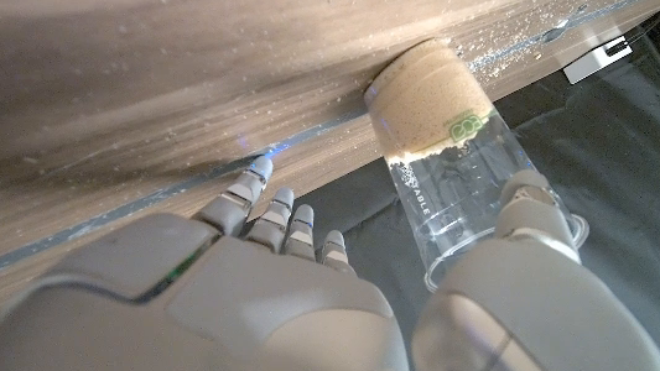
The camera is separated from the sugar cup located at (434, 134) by 6 in.
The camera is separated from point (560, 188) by 24 in.
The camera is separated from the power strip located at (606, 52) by 26 in.
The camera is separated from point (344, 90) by 6 in.
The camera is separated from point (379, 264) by 19 in.
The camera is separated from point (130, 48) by 3 in.
